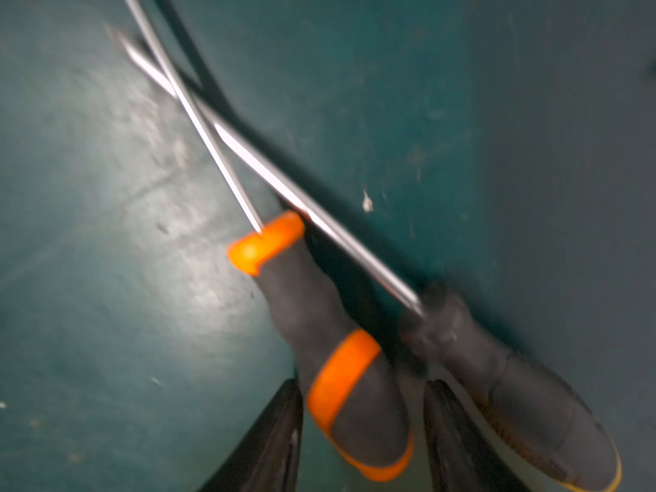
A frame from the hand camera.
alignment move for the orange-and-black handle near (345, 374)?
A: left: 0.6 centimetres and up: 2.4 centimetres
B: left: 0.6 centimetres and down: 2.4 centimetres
A
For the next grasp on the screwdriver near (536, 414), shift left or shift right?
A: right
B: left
A
